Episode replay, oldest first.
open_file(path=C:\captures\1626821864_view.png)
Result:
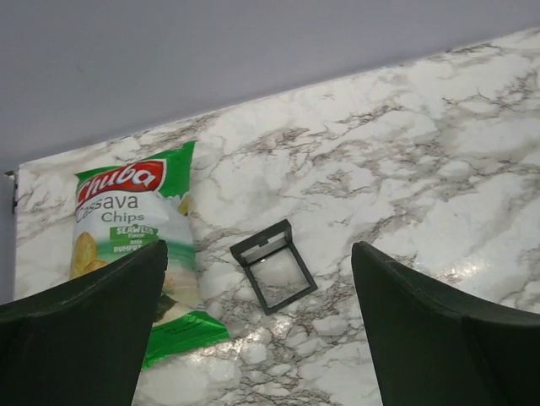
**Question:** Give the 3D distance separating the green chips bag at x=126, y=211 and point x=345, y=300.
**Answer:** 26.8 cm

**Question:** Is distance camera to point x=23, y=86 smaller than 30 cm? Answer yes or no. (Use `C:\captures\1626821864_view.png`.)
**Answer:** No

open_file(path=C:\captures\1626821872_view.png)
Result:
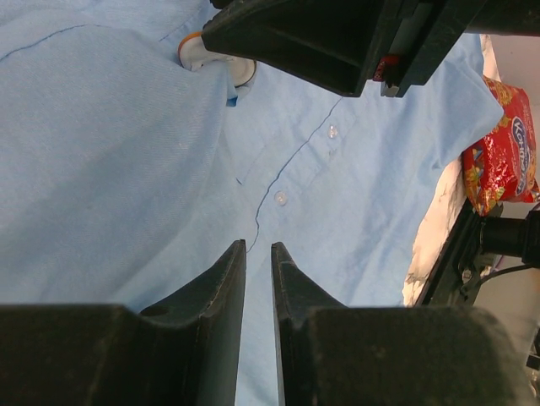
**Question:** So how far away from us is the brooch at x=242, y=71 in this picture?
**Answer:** 18.4 cm

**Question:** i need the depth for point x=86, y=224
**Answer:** 15.8 cm

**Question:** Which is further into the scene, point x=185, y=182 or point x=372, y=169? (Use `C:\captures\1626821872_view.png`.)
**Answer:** Point x=372, y=169

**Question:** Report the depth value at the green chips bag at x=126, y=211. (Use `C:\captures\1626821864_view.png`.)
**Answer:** 35.3 cm

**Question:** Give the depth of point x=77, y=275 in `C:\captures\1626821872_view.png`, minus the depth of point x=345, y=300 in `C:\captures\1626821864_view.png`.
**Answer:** -23.2 cm

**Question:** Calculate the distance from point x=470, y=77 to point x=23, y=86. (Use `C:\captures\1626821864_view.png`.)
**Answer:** 60.7 cm

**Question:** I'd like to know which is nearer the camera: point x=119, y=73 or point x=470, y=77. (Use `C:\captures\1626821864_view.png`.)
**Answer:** Point x=119, y=73

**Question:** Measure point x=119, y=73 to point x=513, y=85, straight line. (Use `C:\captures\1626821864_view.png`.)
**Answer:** 55.2 cm

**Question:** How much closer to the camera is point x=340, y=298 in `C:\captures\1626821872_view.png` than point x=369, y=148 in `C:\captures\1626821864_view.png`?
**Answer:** 13.9 cm

